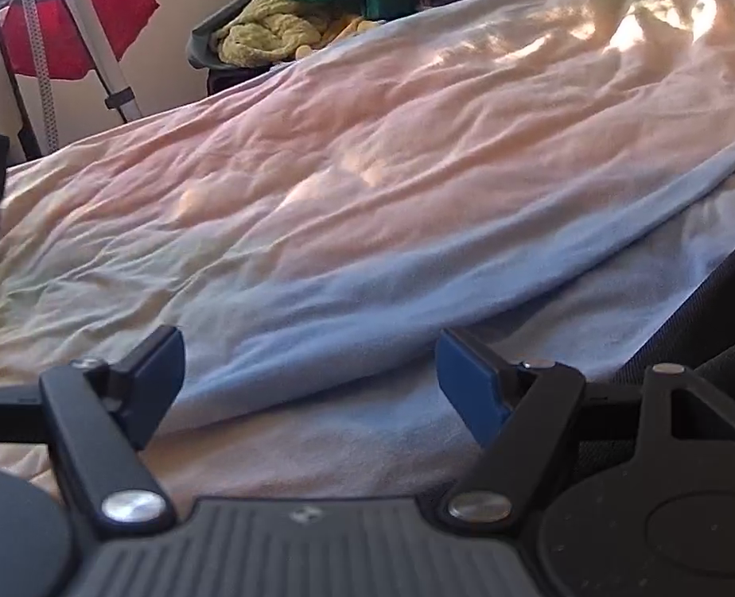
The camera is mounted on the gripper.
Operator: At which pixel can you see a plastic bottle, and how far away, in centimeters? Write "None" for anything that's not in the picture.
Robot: None
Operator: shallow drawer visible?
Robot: no
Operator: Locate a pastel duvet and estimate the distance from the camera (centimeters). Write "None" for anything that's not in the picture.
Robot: 418,180, 37.9 cm
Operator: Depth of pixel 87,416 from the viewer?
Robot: 7.7 cm
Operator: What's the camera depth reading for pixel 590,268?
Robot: 27.0 cm
